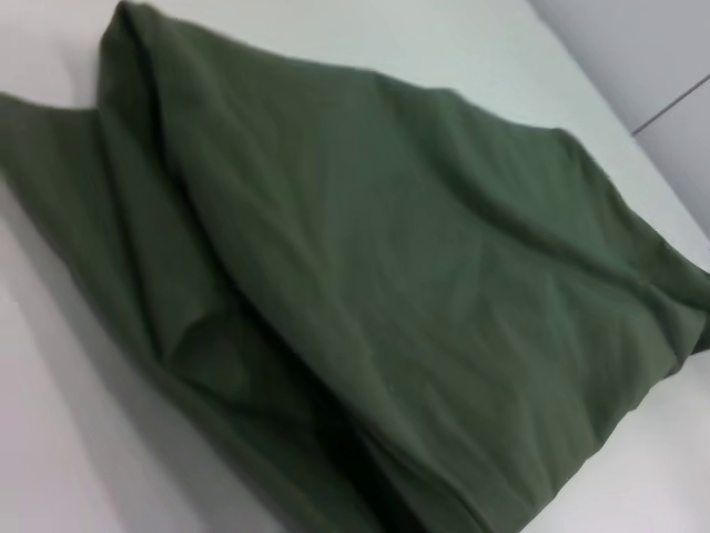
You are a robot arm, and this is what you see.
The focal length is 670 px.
Operator: Is the surface at x=667, y=119 set back farther from the camera than the surface at x=701, y=439? Return JSON.
Robot: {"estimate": true}
Operator: Estimate the real-world distance between the surface at x=667, y=119 and the surface at x=81, y=90. Report lengths in centimetres. Return JSON.
Robot: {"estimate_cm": 86.6}
Operator: For this image, is the surface at x=95, y=428 less than 45 cm away from the camera? Return JSON.
Robot: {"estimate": true}
